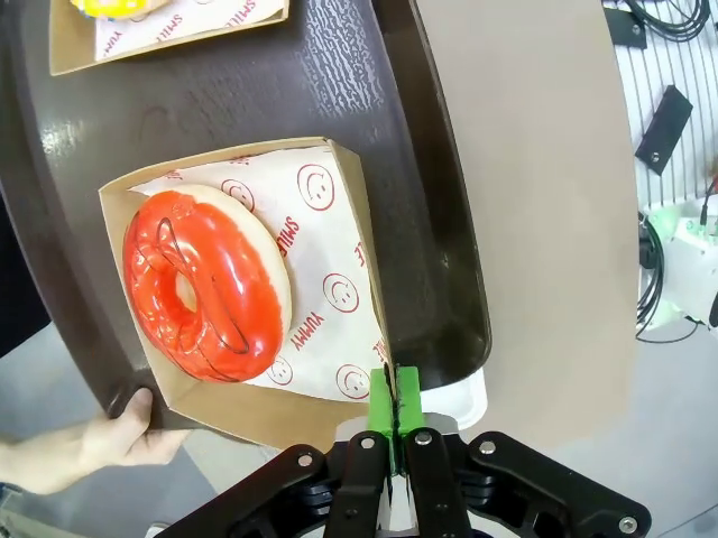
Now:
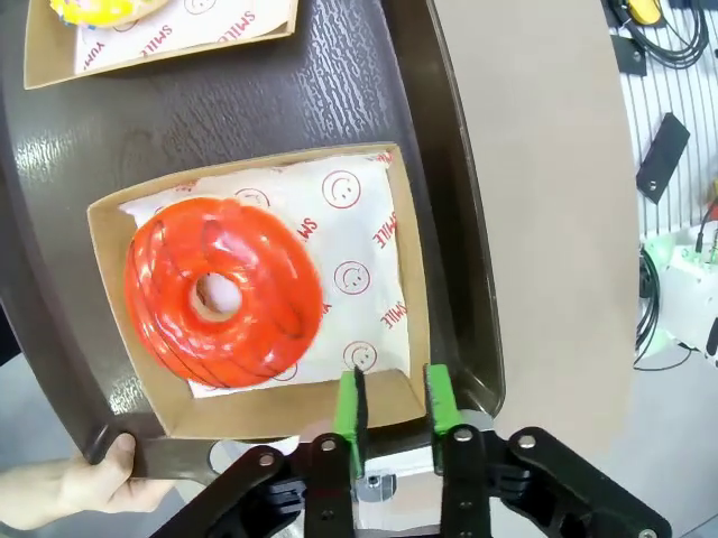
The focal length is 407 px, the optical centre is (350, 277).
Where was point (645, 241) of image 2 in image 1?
[649, 213]
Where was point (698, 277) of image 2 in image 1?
[702, 249]
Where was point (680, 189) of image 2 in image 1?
[684, 161]
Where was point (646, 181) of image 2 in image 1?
[649, 152]
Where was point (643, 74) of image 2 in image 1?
[643, 47]
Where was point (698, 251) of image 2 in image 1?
[703, 224]
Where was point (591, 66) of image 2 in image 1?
[586, 39]
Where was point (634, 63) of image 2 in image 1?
[633, 36]
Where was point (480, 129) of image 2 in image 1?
[476, 102]
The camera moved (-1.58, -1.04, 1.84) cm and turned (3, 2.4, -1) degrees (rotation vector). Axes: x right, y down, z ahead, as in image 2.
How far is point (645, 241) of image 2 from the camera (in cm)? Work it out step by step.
In image 1: (649, 213)
Lens distortion: too large to triangulate
Estimated depth ~ 57.4 cm
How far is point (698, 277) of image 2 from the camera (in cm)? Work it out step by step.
In image 1: (702, 249)
Lens distortion: too large to triangulate
Estimated depth ~ 48.2 cm
